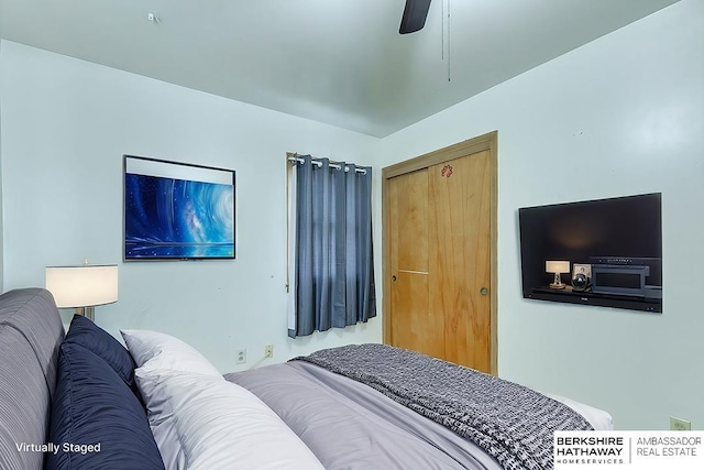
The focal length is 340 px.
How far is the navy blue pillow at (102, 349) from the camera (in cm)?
132.6
